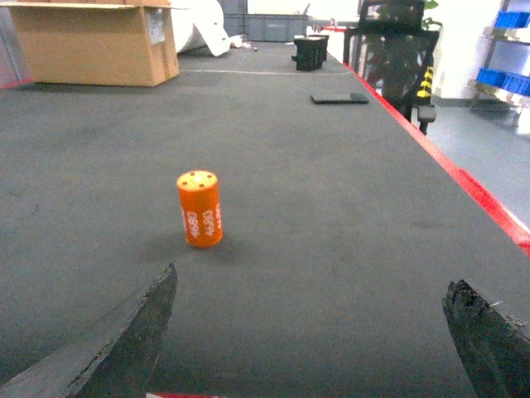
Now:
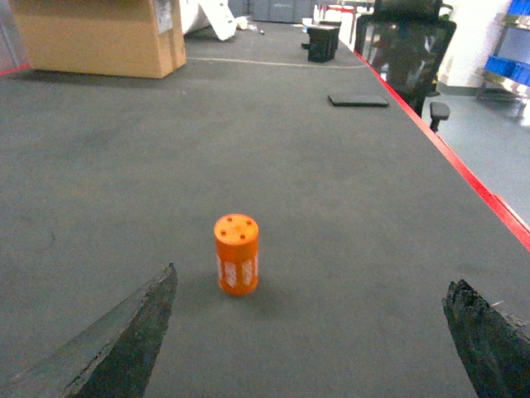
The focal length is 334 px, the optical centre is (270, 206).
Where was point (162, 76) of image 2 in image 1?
[155, 84]
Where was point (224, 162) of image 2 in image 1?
[204, 148]
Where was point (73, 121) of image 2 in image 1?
[66, 120]
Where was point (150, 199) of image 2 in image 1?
[130, 177]
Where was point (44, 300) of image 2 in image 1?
[22, 253]
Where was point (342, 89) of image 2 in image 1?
[325, 91]
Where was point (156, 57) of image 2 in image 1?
[148, 66]
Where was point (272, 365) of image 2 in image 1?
[226, 298]
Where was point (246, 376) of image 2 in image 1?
[201, 307]
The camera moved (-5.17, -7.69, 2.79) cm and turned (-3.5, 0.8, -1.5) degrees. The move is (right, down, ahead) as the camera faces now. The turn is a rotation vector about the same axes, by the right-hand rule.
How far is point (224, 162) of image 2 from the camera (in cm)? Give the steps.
Match in image 1: (204, 148)
Lens distortion: small
With the camera's turn undone = (204, 148) rotated by (3.5, -0.8, 1.5) degrees = (200, 125)
Disparity in y = 125 - 162 = -37 px
Pixels from centre = 125 - 206 = -81 px
Depth = (focal length * move down - pixels from centre * move ahead) / disparity = (334 * (-7.69) - (-81) * 2.79) / (-37) = (-2568.46 - (-225.99)) / (-37) = -2342.47 / (-37) = 63.3 cm
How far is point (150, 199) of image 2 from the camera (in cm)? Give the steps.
Match in image 1: (130, 177)
Lens distortion: small
With the camera's turn undone = (130, 177) rotated by (3.5, -0.8, 1.5) degrees = (124, 152)
Disparity in y = 152 - 199 = -47 px
Pixels from centre = 152 - 206 = -54 px
Depth = (focal length * move down - pixels from centre * move ahead) / disparity = (334 * (-7.69) - (-54) * 2.79) / (-47) = (-2568.46 - (-150.66)) / (-47) = -2417.8 / (-47) = 51.4 cm
